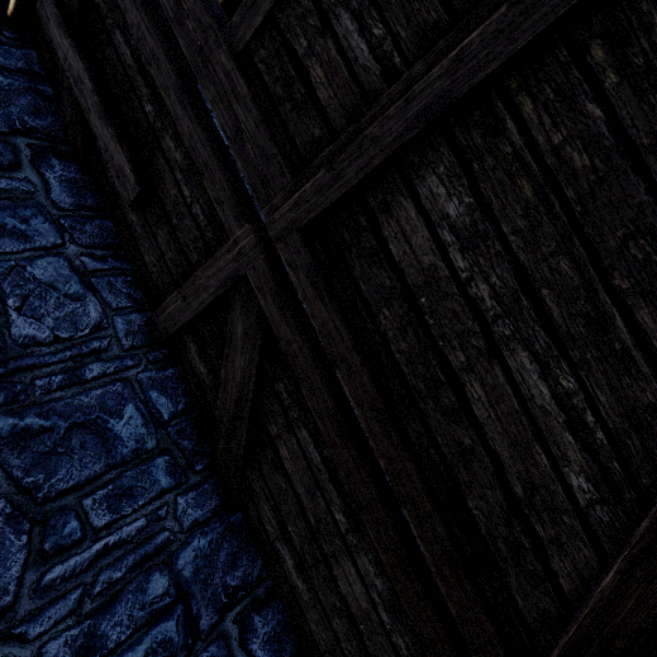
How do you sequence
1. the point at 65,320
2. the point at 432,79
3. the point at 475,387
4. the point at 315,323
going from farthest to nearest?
the point at 65,320, the point at 315,323, the point at 475,387, the point at 432,79

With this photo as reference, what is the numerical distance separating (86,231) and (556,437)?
325cm

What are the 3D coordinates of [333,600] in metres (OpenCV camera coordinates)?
(0.03, 1.76, 2.60)

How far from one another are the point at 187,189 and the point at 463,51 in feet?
5.81

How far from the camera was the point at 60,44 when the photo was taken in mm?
2797

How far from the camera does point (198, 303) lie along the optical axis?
2.62 meters

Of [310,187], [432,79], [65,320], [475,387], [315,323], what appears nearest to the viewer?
[432,79]

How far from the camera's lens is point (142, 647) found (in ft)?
7.23

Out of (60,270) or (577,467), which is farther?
(60,270)

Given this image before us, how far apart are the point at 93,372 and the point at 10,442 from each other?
0.60 meters

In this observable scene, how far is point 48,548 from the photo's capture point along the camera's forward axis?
6.81 feet

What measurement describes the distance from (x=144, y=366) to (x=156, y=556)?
1246 millimetres

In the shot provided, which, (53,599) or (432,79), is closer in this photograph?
(432,79)

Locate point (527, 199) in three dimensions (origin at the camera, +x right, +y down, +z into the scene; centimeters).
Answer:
(74, -48, 156)

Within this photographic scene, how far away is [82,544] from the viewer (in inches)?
86.3

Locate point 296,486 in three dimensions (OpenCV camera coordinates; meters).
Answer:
(-0.21, 1.02, 2.58)

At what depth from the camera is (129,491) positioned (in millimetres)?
2475

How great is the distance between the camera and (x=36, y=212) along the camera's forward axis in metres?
2.75

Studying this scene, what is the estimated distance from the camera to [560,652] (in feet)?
5.80

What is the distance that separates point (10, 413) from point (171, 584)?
55.0 inches

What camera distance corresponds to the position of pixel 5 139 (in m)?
2.80

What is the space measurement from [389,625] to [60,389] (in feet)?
8.00

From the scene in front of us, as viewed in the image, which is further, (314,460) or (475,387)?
(314,460)
